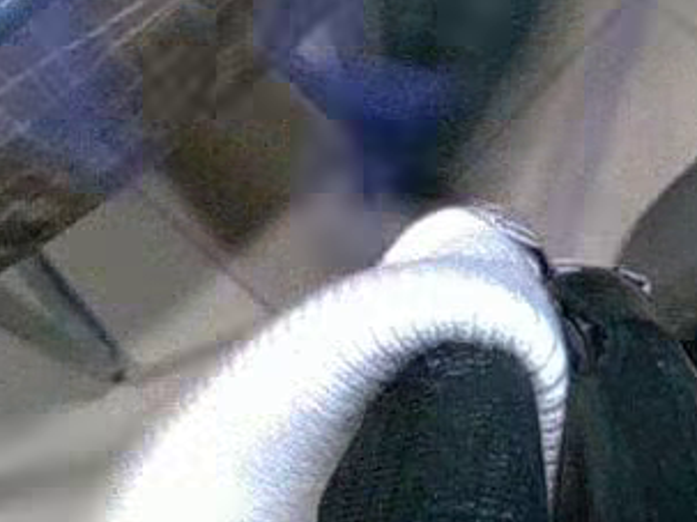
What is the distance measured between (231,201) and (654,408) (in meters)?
0.98

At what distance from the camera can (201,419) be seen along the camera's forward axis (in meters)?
0.08

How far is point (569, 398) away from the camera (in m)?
0.07

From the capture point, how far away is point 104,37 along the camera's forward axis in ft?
2.10

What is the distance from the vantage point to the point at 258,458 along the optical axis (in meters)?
0.08

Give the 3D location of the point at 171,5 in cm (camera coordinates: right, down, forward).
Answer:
(-12.2, -17.5, 65.1)

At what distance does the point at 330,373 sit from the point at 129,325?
0.95 meters

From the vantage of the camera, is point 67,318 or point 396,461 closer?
point 396,461

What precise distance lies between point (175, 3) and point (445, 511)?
635 millimetres

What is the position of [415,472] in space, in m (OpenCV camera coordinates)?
(0.005, 0.015, 0.065)

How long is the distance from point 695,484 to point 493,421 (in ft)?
0.05

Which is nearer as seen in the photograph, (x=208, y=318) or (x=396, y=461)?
(x=396, y=461)

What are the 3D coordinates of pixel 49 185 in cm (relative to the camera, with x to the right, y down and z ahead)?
(-20.3, -5.1, 65.4)

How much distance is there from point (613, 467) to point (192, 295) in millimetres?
953

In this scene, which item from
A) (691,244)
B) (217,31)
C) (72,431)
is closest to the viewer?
(691,244)

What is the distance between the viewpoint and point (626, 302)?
0.269 feet

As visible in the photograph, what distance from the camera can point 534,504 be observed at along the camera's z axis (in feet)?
0.21

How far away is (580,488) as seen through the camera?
0.218 ft

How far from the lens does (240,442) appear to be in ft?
0.27

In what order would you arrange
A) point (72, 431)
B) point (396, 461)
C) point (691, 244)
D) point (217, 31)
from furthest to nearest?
point (72, 431) > point (217, 31) > point (691, 244) > point (396, 461)

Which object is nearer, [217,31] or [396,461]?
[396,461]

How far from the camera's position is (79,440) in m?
0.97
